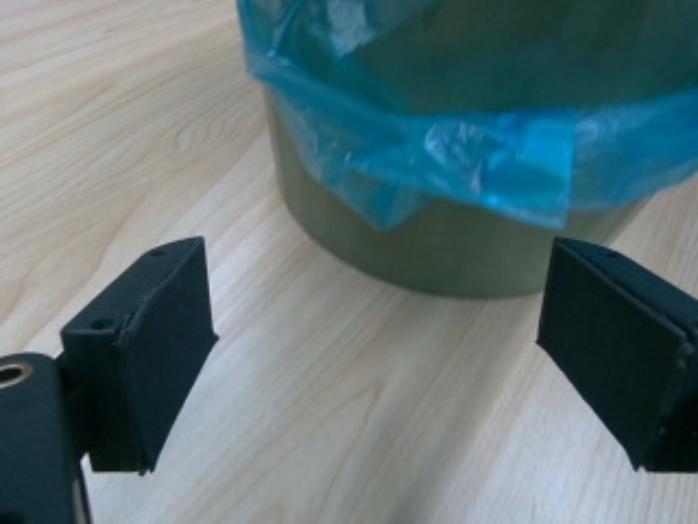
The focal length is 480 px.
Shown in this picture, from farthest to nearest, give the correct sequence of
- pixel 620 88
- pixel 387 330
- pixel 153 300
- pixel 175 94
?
pixel 175 94 → pixel 387 330 → pixel 620 88 → pixel 153 300

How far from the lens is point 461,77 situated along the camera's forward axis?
11.9 cm

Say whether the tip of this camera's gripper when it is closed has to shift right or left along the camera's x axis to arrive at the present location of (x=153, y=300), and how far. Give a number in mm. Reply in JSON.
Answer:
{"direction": "left", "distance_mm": 40}

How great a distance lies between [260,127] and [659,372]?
22.1cm

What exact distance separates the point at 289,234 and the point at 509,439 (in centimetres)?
11.4

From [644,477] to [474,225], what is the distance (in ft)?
0.301

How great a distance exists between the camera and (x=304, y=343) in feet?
0.546

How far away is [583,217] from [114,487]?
16.1 centimetres

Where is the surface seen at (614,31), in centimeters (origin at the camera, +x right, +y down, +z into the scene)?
(5.8, -5.1, 10.5)

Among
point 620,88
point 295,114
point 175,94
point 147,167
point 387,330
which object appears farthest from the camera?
point 175,94

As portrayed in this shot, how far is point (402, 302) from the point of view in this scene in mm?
182

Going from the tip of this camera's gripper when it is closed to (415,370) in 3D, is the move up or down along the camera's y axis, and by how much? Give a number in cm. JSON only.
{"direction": "down", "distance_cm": 2.9}

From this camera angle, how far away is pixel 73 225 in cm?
19.6

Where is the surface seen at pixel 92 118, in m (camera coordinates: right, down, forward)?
(-0.136, -0.076, 0.247)

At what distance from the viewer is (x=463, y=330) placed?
0.175 metres

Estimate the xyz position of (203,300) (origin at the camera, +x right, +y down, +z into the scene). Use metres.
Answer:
(-0.031, 0.008, 0.100)

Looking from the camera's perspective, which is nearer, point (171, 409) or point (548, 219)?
point (171, 409)

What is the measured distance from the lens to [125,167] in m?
0.223

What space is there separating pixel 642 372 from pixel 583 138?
0.067 m

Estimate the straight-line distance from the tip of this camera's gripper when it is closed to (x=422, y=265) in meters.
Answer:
0.063

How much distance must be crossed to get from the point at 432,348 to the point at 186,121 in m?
0.178

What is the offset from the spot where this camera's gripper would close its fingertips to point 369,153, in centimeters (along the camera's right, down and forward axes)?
(-0.2, -3.8, 2.0)

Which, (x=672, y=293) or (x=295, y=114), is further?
(x=295, y=114)

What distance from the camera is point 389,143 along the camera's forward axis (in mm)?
131

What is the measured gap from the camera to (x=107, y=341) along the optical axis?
2.65 inches

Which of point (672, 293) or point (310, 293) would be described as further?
point (310, 293)

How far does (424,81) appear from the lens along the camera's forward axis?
0.122 m
